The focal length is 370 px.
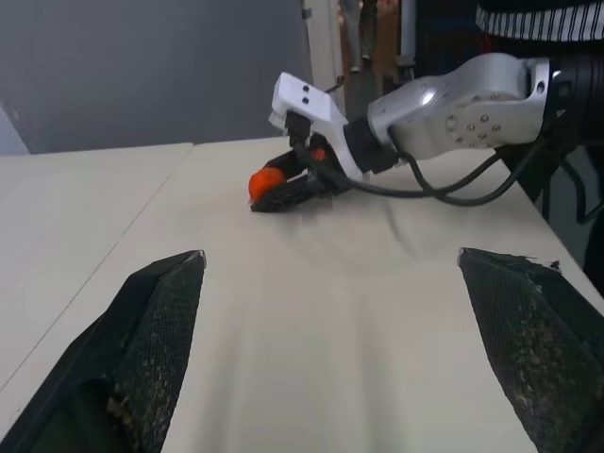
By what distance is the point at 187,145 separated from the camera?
1.796ft

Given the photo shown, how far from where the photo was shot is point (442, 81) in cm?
27.8

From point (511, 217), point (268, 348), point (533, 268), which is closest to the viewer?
point (533, 268)

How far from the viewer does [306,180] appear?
13.01 inches

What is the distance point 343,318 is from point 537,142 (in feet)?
0.611

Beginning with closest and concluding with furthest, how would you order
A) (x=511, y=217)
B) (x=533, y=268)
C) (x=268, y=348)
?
(x=533, y=268) < (x=268, y=348) < (x=511, y=217)

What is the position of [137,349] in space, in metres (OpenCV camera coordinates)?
(-0.028, 0.020, 0.062)

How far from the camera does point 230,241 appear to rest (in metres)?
0.334

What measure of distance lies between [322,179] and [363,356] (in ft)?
0.510

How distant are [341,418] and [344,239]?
149mm

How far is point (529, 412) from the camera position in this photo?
73 millimetres

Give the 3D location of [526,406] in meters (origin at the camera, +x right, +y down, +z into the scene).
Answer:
(0.045, 0.036, 0.074)

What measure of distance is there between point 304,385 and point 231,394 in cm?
4.2

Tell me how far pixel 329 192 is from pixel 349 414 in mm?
189

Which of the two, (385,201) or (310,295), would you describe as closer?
(310,295)

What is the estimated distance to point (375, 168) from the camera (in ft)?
1.051

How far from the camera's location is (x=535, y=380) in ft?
0.233

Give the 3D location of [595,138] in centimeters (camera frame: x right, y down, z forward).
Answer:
(20.2, -6.2, 25.2)

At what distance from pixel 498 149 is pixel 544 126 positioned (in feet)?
0.141

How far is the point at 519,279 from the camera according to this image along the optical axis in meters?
0.074

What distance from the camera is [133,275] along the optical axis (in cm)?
7.8

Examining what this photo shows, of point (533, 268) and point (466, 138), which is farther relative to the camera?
point (466, 138)
